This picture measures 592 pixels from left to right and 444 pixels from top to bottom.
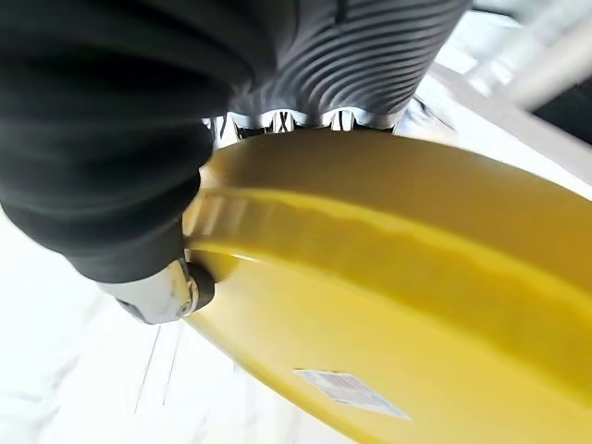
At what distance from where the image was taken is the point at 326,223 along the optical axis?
71mm

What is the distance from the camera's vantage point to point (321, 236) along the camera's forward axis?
0.231 feet

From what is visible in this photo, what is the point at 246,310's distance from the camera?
0.116 metres

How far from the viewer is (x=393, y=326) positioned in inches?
3.49

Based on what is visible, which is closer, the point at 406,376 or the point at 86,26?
the point at 86,26

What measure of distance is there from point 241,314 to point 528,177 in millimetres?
104

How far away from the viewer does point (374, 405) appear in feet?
0.465

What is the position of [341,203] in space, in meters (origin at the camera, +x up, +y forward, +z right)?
(0.008, 0.071, 0.014)

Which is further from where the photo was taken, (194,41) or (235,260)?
(235,260)

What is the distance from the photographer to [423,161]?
0.236 ft

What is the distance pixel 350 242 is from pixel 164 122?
0.046 meters

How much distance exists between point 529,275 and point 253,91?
72 mm

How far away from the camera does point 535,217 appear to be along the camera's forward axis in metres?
0.066

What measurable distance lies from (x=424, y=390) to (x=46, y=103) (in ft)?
0.450

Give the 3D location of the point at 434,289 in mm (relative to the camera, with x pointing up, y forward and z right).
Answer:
(-11, 62, 32)

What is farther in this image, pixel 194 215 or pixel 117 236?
pixel 194 215

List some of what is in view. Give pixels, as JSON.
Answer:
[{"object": "plate", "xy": [388, 306]}]

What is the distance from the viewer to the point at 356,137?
3.19 inches
